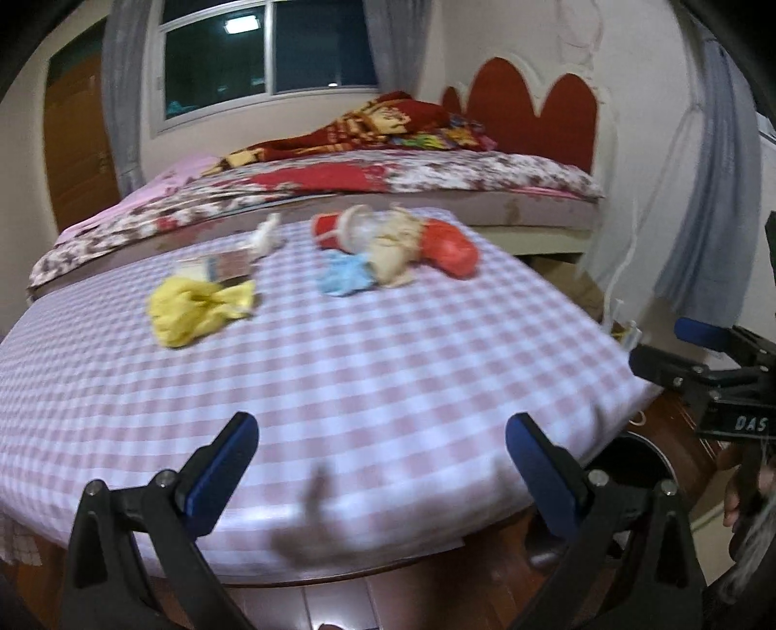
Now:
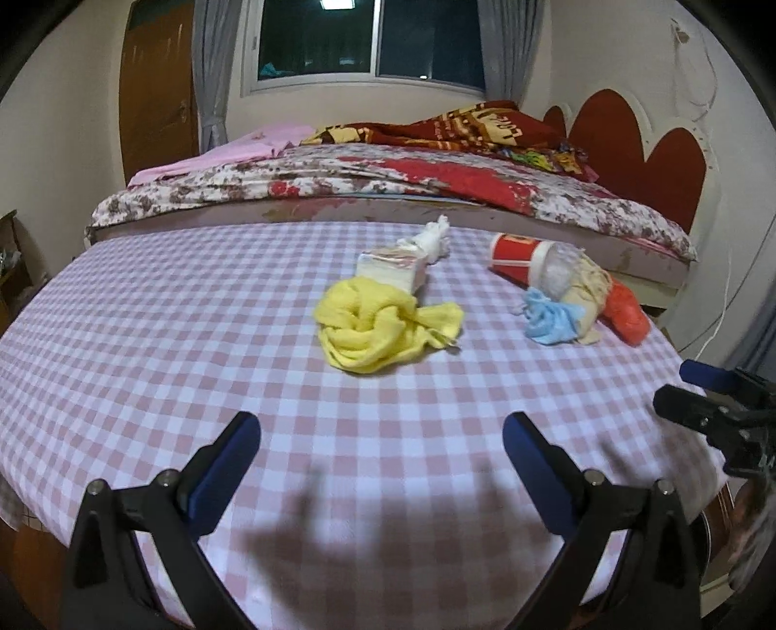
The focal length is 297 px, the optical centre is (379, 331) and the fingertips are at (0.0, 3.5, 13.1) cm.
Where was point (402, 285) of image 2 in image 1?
[201, 276]
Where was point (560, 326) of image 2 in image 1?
[349, 275]
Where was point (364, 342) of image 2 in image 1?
[170, 321]
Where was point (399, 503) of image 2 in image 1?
[171, 427]
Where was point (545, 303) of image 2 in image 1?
[338, 260]
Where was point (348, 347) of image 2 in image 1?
[164, 328]
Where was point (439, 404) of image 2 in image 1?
[222, 358]
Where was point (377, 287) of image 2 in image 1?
[178, 282]
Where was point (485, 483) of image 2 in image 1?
[235, 410]
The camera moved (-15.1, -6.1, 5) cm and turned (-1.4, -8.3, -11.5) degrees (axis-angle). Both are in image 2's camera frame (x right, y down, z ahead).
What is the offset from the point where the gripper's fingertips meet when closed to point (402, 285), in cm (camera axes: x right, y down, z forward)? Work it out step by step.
Same point in image 1: (201, 276)
Lens distortion: too large to triangulate
Depth by eye ~ 24.0 cm
Right of the camera = (x - centre x) * depth / focal length = (402 - 379) * 24.0 / 297 = 1.9 cm
Down from the camera = (y - centre y) * depth / focal length = (285 - 331) * 24.0 / 297 = -3.7 cm
From the fingertips = (right, down, depth) - fingertips = (1.9, -3.7, 24.0) - (0.0, 3.5, 13.1) = (1.9, -7.2, 10.9) cm
Would closing now pinch that exact spot? no
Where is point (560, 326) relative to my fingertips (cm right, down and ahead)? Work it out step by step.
Same point in image 1: (349, 275)
Lens distortion: too large to triangulate
Depth by eye ~ 25.2 cm
Right of the camera ~ 17.8 cm
Down from the camera ~ -0.5 cm
From the fingertips = (right, down, depth) - fingertips = (17.8, -0.5, 25.2) - (0.0, 3.5, 13.1) = (17.8, -4.0, 12.1) cm
Would closing now pinch that exact spot? no
